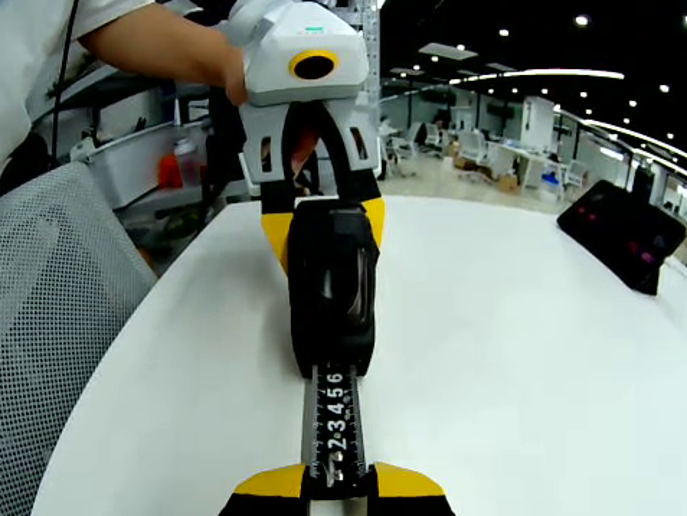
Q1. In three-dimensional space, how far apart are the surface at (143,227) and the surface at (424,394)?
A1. About 1732 mm.

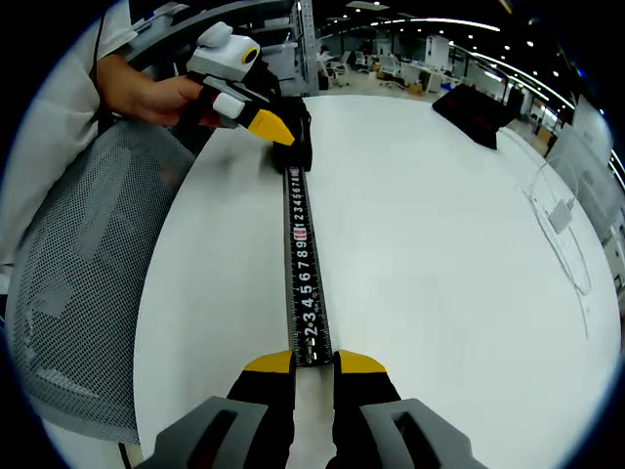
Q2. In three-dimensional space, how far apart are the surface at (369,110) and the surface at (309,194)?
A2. About 319 mm.

